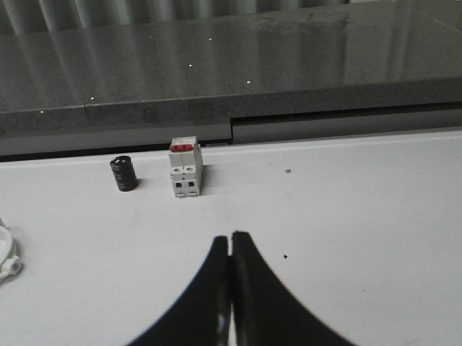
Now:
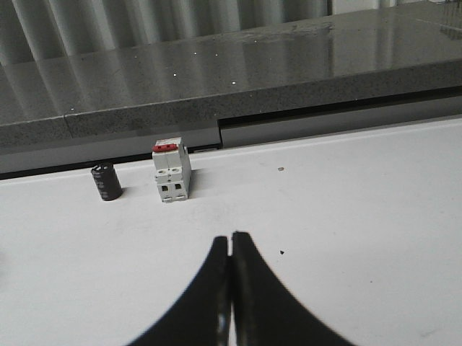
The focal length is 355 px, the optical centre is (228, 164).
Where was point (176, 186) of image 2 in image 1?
[189, 183]
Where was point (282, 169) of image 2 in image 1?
[289, 171]
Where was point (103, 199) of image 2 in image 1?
[120, 189]
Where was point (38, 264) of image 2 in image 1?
[62, 250]
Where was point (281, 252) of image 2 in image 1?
[285, 256]
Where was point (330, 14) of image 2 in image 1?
[347, 1]
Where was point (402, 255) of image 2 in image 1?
[393, 269]
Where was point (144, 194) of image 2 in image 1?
[158, 187]
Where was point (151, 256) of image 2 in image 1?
[166, 251]
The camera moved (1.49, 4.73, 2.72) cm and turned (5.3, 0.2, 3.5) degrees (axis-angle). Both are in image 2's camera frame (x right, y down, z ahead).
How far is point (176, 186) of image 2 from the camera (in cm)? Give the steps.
In image 1: (189, 183)
Lens distortion: small
Corrected for the turn = (189, 183) rotated by (-5.3, -0.2, -3.5) degrees = (190, 219)
Disparity in y = 219 - 186 = 33 px
Pixels from centre = 219 - 164 = 55 px
Depth = (focal length × move down - pixels from centre × move ahead) / disparity = (355 × 4.73 - 55 × 2.72) / 33 = (1679.15 - 149.6) / 33 = 1529.55 / 33 = 46.4 cm
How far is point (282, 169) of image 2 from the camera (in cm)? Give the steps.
In image 1: (289, 171)
Lens distortion: small
Corrected for the turn = (289, 171) rotated by (-5.3, -0.2, -3.5) degrees = (289, 200)
Disparity in y = 200 - 169 = 31 px
Pixels from centre = 200 - 164 = 36 px
Depth = (focal length × move down - pixels from centre × move ahead) / disparity = (355 × 4.73 - 36 × 2.72) / 31 = (1679.15 - 97.92) / 31 = 1581.23 / 31 = 51.0 cm
